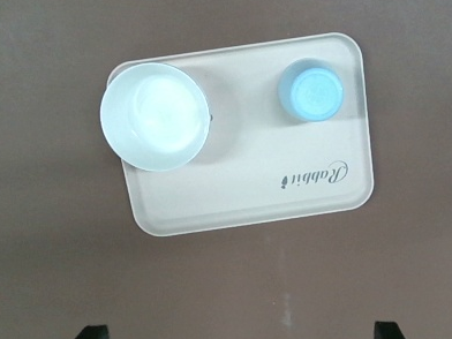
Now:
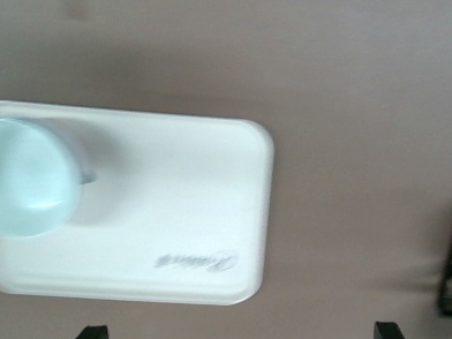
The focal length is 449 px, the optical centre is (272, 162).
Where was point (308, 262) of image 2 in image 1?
[413, 156]
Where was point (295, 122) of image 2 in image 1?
[377, 28]
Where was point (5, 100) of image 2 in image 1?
[133, 60]
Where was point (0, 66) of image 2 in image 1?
[122, 33]
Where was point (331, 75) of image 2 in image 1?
out of view
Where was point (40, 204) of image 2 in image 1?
[175, 145]
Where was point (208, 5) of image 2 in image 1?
out of view
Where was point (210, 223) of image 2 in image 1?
[320, 136]
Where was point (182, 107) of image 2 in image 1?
[278, 35]
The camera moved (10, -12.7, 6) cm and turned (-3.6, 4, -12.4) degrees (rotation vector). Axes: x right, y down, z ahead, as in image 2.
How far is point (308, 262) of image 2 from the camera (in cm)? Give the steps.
Same point in image 1: (413, 156)
Lens distortion: small
Corrected for the turn = (413, 156) rotated by (3.6, -4, 12.4) degrees = (381, 155)
Disparity in y = 155 − 262 = -107 px
Pixels from centre = 155 − 162 = -7 px
Depth = (focal length × move down − pixels from centre × move ahead) ÷ disparity = (449 × (-12.7) − (-7) × 6) ÷ (-107) = (-5702.3 − (-42)) ÷ (-107) = -5660.3 ÷ (-107) = 52.9 cm
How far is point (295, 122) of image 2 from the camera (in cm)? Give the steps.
Same point in image 1: (377, 28)
Lens distortion: small
Corrected for the turn = (377, 28) rotated by (3.6, -4, 12.4) degrees = (376, 22)
Disparity in y = 22 − 122 = -100 px
Pixels from centre = 22 − 162 = -140 px
Depth = (focal length × move down − pixels from centre × move ahead) ÷ disparity = (449 × (-12.7) − (-140) × 6) ÷ (-100) = (-5702.3 − (-840)) ÷ (-100) = -4862.3 ÷ (-100) = 48.6 cm
